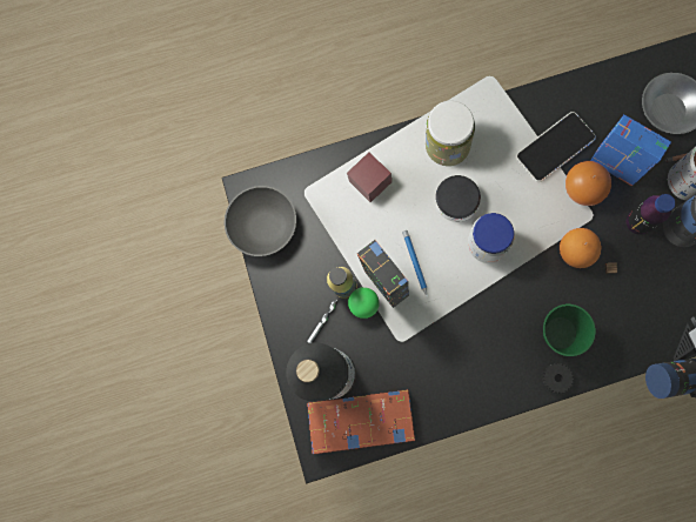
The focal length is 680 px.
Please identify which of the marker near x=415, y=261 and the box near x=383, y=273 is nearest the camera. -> box
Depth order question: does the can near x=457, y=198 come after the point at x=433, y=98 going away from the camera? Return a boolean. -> false
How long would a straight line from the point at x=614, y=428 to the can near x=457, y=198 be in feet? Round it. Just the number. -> 4
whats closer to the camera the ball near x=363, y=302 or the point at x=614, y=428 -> ball near x=363, y=302
